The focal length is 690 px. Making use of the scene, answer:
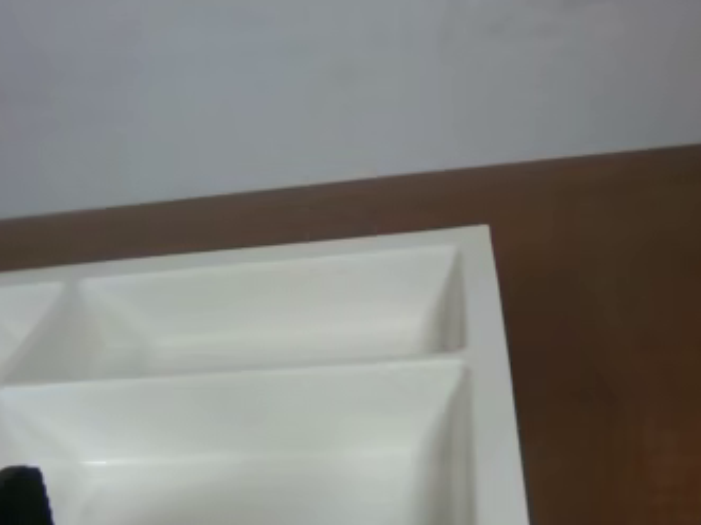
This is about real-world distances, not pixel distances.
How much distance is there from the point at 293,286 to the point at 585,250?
0.20m

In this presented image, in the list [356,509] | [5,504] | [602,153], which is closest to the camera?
[5,504]

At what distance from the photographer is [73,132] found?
63.9 centimetres

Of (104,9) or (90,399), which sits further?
(104,9)

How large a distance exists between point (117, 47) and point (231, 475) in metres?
0.41

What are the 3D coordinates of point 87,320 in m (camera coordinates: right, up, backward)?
(-0.163, -0.036, -0.432)

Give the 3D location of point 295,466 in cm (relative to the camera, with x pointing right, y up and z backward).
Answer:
(-2.6, -9.8, -33.4)

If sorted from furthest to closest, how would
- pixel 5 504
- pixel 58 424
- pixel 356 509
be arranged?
pixel 58 424
pixel 356 509
pixel 5 504

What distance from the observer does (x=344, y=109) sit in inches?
23.58

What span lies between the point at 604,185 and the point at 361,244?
0.24 metres

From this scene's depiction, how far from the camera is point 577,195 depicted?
0.53 meters

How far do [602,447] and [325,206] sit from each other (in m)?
0.34

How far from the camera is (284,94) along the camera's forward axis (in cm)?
59.8

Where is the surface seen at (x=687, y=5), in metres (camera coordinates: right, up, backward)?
(0.261, 0.199, -0.517)

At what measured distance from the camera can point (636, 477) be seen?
0.30 metres

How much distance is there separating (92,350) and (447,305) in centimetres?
21.9

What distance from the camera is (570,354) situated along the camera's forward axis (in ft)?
1.23

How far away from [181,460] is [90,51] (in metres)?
0.40

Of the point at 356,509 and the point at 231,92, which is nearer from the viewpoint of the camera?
the point at 356,509

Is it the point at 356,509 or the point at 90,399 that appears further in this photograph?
the point at 90,399

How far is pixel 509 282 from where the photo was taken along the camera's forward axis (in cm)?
44.4

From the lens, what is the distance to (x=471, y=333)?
32.3cm

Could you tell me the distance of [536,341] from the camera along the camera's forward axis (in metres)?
0.39
